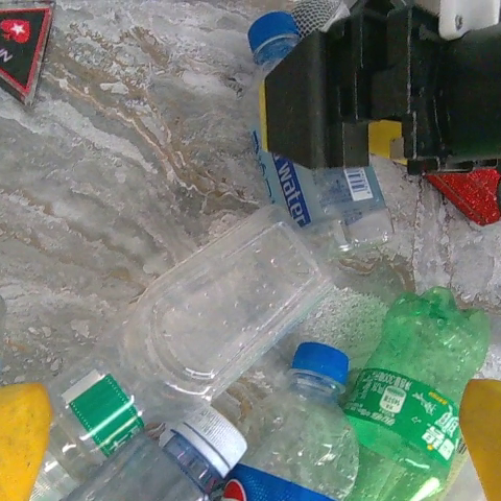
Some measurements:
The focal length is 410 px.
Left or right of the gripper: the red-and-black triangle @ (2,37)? Easy: left.
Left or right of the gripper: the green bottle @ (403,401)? Easy: right.
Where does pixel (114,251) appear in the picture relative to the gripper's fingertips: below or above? Pixel (114,251) appears above the gripper's fingertips in the picture.
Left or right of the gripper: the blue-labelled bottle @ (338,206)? Easy: right.
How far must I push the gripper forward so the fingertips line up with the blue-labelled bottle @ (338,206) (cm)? 14.2 cm more.
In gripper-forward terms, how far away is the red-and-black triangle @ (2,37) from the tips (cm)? Close to 17.6 cm.
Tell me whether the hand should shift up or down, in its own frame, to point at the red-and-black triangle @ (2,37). It's up in the gripper's frame.
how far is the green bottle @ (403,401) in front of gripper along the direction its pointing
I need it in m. Estimated 0.090 m.
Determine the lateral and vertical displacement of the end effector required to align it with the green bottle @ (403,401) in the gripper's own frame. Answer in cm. It's 7.9 cm to the right and 9.1 cm down.
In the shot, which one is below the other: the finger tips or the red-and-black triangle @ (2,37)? In the shot, the finger tips are below the red-and-black triangle @ (2,37).
